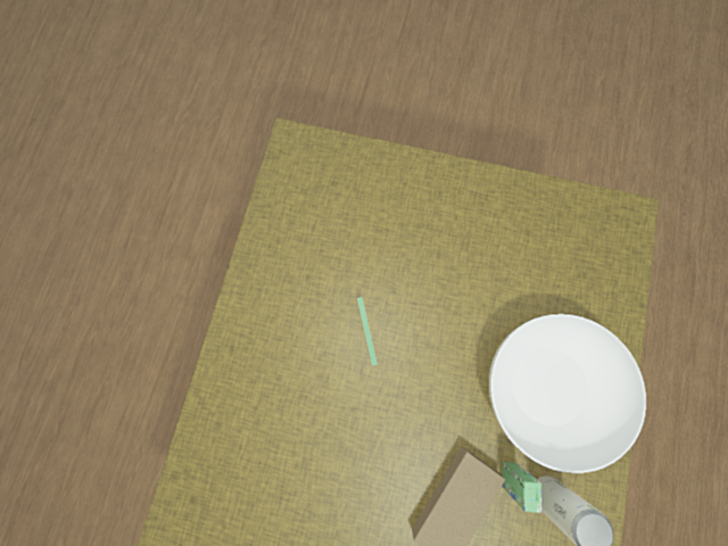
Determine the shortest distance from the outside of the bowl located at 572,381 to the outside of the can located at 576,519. About 26 millimetres
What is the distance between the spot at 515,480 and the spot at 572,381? About 194 millimetres
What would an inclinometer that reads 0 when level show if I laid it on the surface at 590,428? About 30 degrees
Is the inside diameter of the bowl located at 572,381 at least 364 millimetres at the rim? No
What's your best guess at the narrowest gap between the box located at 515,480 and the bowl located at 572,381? About 22 millimetres
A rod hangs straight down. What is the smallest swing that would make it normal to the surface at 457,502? About 0 degrees
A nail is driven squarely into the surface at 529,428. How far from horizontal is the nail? About 63 degrees
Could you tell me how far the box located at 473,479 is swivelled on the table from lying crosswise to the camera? About 55 degrees
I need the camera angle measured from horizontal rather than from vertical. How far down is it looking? About 79 degrees
